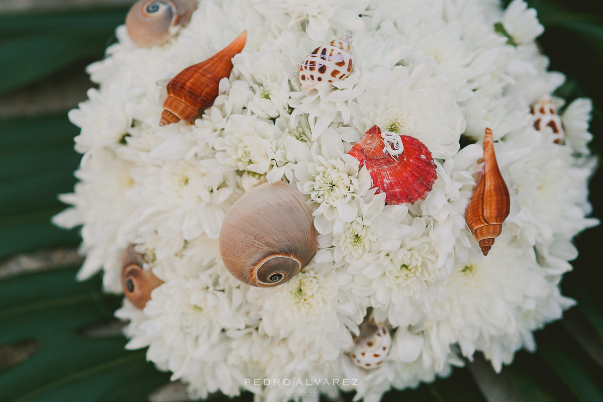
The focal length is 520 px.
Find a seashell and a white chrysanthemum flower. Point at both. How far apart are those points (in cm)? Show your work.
Seashell: at (488, 201), depth ≈ 26.4 cm
White chrysanthemum flower: at (486, 303), depth ≈ 31.0 cm
Difference in the image plane ≈ 6.3 cm
Depth difference = 31.0 - 26.4 = 4.6 cm
Distance = sqrt(difference in the image plane^2 + depth difference^2) = sqrt(6.3^2 + 4.6^2) = 7.8 cm
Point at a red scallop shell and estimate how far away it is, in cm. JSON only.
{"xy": [397, 168], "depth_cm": 25.9}
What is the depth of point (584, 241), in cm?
39.5
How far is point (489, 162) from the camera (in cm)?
26.9
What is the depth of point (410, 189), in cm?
26.1
